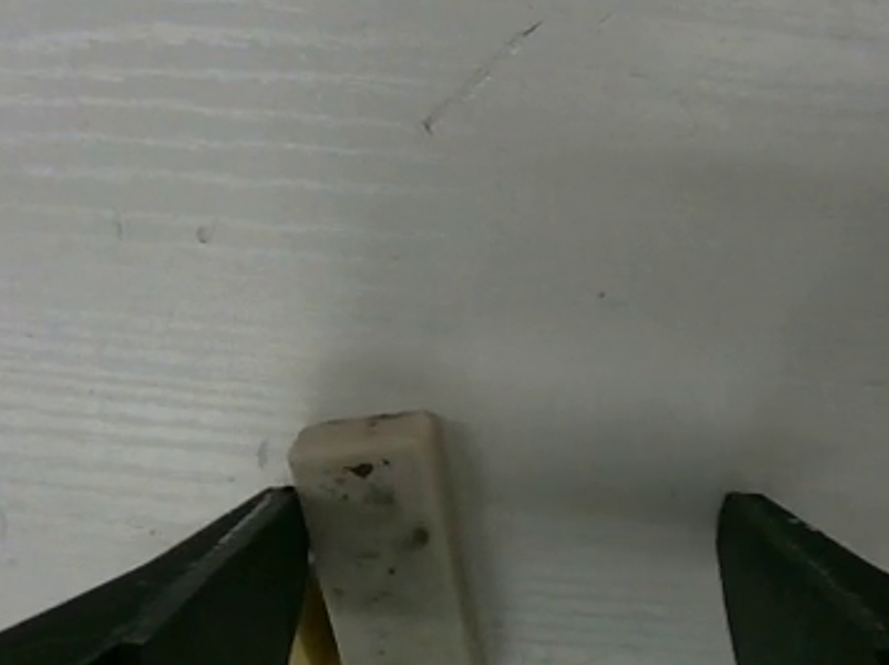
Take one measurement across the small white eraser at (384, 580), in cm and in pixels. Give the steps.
Actual span: about 2.1 cm
Opposite edges: (323, 592), (460, 567)
Apparent span = sqrt((460 - 323)^2 + (592 - 567)^2) = 139 px
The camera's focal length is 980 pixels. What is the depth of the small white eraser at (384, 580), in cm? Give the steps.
Distance = focal length * actual span / apparent span = 980 * 2.1 / 139 = 14.8 cm
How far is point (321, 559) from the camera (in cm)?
14.6
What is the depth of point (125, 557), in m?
0.159
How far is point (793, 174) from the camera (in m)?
0.132
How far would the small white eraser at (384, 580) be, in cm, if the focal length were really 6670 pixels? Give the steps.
Distance = focal length * actual span / apparent span = 6670 * 2.1 / 139 = 100.8 cm
